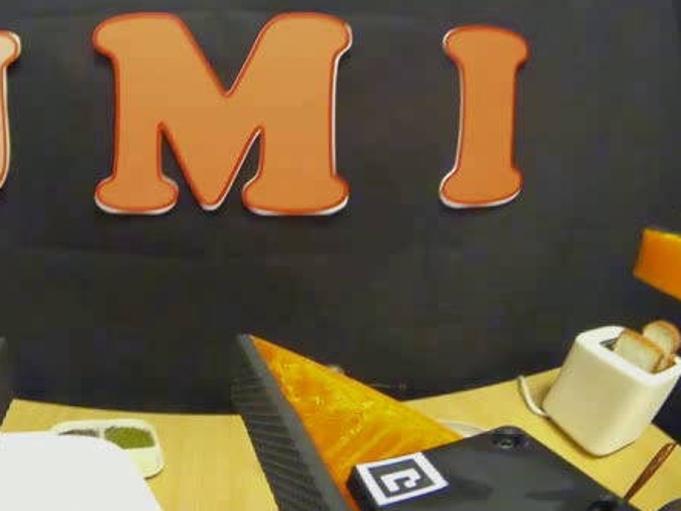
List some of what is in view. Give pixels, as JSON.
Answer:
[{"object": "white toaster", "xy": [611, 387]}, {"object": "little white tray", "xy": [119, 439]}]

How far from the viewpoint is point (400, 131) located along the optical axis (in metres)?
0.672

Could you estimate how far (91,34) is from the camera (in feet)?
1.753

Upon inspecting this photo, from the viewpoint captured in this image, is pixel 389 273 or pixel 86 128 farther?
pixel 389 273

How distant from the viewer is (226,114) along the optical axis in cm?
60.4

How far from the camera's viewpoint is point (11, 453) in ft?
1.296

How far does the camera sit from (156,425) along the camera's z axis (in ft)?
2.371

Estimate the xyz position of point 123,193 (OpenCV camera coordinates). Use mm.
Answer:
(-296, -94, 623)

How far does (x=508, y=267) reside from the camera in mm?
772

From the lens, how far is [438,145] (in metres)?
0.686

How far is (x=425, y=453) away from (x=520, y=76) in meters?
0.703

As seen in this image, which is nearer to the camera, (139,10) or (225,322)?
(139,10)

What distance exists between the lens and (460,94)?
666 millimetres

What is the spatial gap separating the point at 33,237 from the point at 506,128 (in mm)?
732

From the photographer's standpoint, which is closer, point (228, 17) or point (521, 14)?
point (228, 17)

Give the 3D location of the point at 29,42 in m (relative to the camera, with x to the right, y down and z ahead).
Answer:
(-0.414, -0.334, 0.518)

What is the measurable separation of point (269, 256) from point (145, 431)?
35.8 cm

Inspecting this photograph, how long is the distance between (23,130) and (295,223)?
42.4 centimetres
